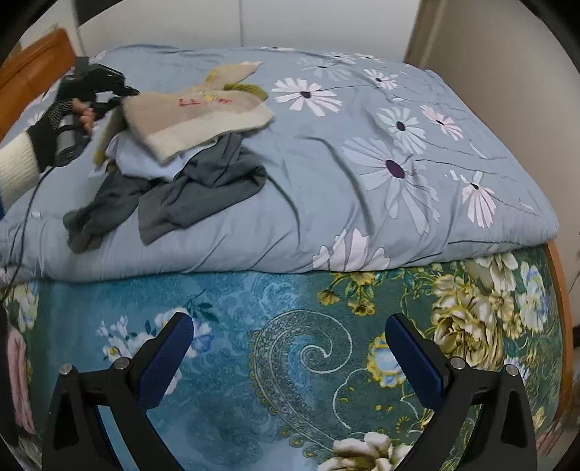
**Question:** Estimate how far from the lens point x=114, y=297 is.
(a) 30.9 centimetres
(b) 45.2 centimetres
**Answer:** a

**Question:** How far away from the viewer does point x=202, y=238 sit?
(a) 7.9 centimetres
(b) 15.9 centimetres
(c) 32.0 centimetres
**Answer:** c

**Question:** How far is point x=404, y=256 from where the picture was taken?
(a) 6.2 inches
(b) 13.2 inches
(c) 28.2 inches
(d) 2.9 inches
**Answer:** b

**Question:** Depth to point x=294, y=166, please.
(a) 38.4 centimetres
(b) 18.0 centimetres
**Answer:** a

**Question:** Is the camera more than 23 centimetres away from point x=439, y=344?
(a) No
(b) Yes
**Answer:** b

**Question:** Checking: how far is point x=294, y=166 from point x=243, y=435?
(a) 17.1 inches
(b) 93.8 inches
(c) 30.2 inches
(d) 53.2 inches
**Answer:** a

